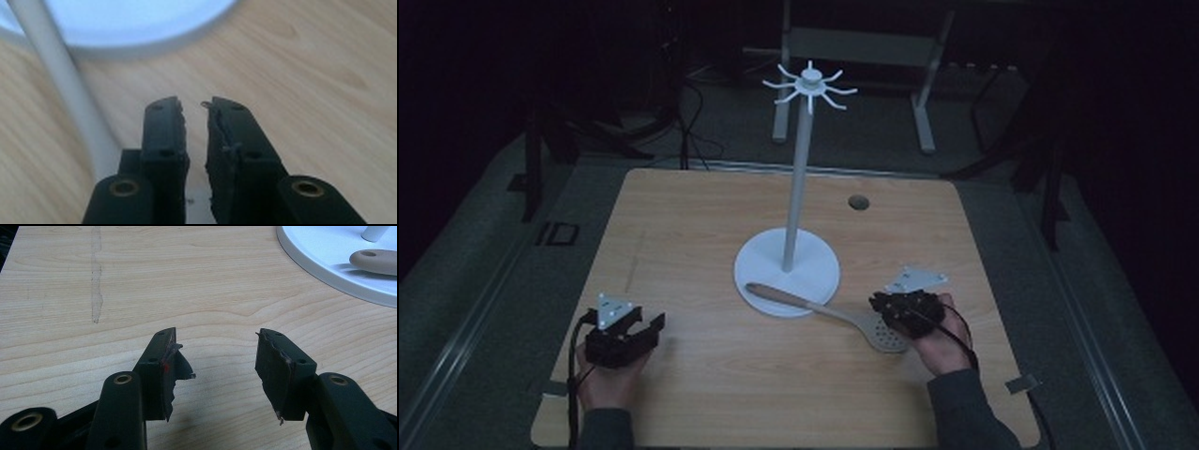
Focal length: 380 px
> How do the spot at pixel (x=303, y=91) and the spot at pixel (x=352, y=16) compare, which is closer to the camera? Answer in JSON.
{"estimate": "spot at pixel (x=303, y=91)"}
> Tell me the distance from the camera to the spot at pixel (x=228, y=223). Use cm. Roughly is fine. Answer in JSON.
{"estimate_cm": 8}
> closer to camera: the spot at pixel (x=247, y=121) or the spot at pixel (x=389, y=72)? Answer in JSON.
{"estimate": "spot at pixel (x=247, y=121)"}
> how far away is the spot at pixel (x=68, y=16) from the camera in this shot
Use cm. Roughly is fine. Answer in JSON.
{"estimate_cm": 19}
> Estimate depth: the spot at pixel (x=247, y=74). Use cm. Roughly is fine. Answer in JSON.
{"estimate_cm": 21}
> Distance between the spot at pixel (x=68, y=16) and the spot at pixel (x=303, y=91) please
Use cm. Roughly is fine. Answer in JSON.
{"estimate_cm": 14}
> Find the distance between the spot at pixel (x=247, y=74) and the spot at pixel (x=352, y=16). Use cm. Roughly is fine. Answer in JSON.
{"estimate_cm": 9}
